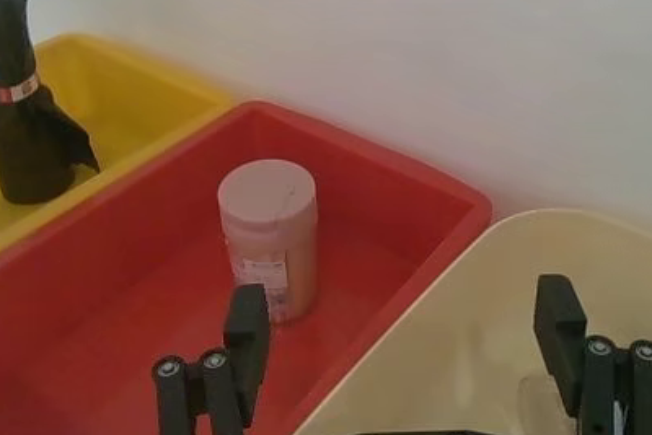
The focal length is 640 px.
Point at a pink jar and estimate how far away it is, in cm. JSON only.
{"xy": [266, 197], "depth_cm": 31.7}
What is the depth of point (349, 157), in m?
0.375
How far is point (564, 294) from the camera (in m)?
0.169
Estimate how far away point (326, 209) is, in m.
0.407
